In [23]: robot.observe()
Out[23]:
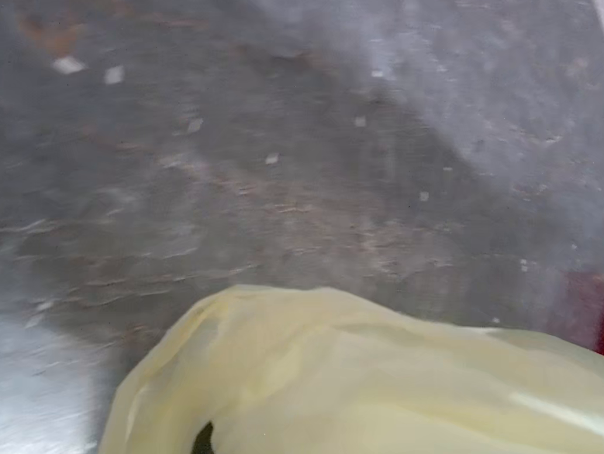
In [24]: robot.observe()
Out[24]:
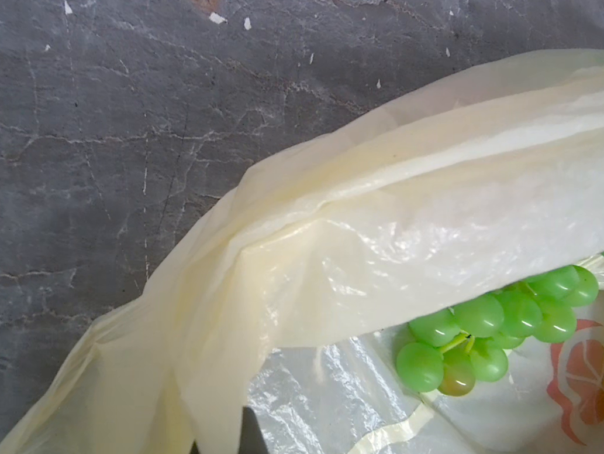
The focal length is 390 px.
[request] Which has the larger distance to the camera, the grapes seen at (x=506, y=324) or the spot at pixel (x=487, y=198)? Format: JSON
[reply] {"value": "grapes seen at (x=506, y=324)"}
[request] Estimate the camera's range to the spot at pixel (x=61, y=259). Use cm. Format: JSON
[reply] {"value_cm": 11.8}
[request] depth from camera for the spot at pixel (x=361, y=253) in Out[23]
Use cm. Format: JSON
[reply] {"value_cm": 22.3}
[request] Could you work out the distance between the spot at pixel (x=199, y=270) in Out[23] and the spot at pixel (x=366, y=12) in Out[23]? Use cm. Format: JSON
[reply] {"value_cm": 13.9}
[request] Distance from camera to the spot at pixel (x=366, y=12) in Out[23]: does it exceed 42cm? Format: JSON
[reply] {"value": false}
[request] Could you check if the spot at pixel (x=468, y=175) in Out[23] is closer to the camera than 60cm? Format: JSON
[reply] {"value": true}
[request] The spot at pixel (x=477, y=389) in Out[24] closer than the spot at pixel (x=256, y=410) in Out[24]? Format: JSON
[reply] {"value": false}
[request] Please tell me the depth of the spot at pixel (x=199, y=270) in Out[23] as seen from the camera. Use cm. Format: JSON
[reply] {"value_cm": 15.5}
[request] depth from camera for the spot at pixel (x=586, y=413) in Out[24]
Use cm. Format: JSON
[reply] {"value_cm": 25.7}
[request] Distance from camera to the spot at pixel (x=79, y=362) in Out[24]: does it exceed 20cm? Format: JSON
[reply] {"value": false}
